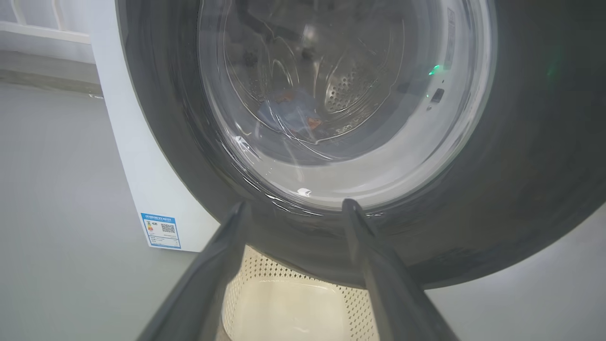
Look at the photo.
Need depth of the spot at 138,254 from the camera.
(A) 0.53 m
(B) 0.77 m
A
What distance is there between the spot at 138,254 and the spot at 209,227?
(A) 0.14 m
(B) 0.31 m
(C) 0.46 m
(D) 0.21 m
D
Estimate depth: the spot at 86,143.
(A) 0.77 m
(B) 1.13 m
A
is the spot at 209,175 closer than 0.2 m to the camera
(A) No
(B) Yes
A
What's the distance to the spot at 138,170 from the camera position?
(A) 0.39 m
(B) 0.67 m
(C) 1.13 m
A
